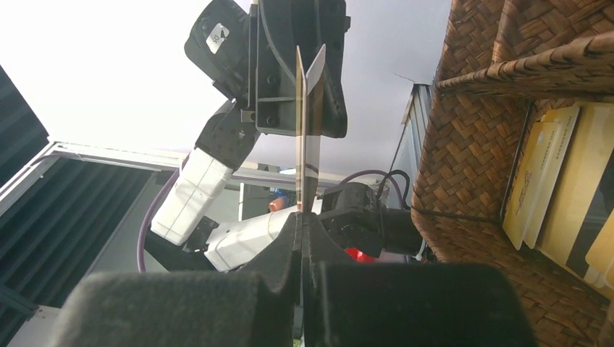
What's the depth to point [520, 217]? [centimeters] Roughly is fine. 21 cm
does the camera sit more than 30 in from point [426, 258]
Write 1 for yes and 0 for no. 0
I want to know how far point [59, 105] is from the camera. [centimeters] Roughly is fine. 78 cm
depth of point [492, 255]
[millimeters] 199 mm
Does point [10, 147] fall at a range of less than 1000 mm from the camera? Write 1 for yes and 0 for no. 0
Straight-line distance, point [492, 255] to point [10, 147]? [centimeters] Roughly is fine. 268 cm
